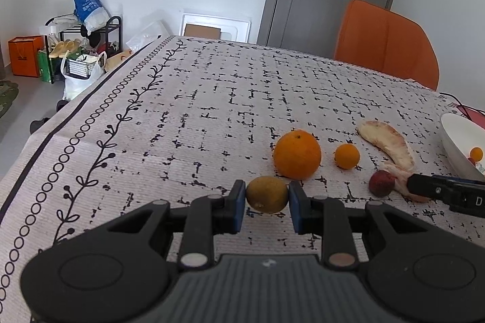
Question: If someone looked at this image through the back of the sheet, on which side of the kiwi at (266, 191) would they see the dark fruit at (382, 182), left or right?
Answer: left

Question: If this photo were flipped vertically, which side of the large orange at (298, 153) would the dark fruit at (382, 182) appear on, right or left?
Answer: right

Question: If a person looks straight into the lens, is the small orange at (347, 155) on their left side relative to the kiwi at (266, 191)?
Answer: yes

